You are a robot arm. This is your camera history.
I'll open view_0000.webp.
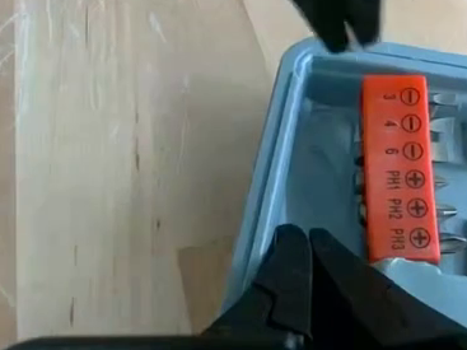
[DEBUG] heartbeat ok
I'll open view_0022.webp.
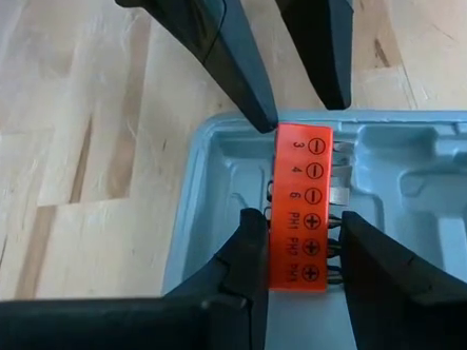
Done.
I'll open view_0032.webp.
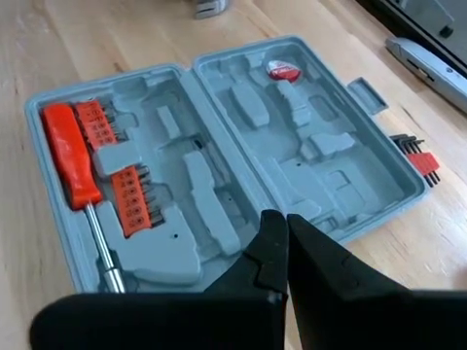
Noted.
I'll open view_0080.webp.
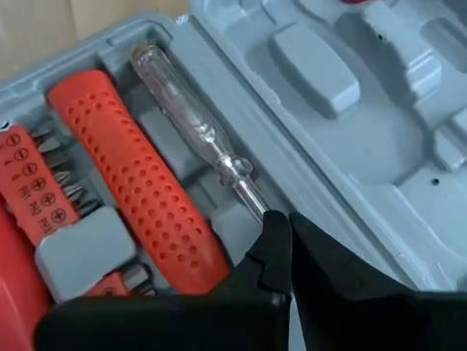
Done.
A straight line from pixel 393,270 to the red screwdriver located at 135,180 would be 9.8 cm long.
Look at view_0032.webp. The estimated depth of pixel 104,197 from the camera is 23.0 cm.
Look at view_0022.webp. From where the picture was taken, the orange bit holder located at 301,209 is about 10.8 cm away.
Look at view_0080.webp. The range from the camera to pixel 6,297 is 11.0 cm.
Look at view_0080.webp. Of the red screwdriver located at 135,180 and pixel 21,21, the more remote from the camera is pixel 21,21.
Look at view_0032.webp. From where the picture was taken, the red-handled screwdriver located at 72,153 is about 23.4 cm away.
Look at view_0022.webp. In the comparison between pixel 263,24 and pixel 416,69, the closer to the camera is pixel 416,69.
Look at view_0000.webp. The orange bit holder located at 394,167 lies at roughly 11.2 cm from the camera.
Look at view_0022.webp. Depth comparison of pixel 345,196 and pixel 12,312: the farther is pixel 345,196.
